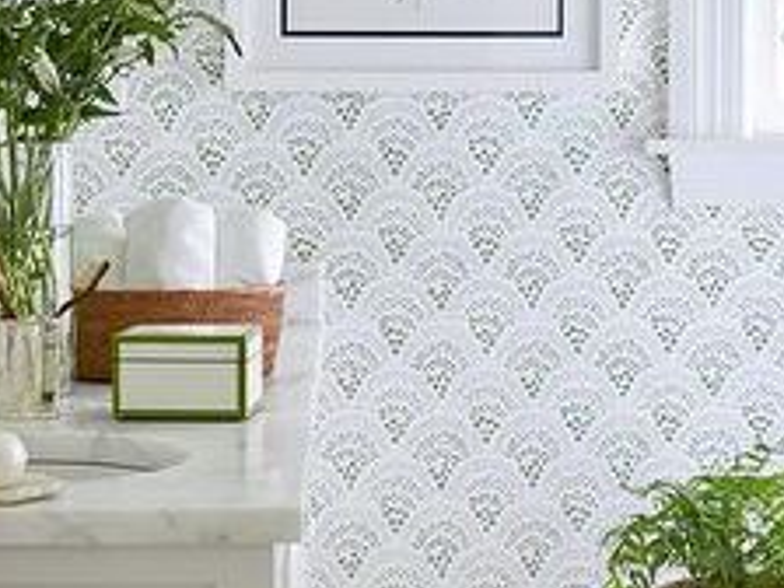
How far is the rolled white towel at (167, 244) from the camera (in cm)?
306.1
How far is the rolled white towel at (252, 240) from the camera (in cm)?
318.6
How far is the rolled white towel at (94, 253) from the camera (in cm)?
313.7
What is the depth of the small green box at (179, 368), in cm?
271.5
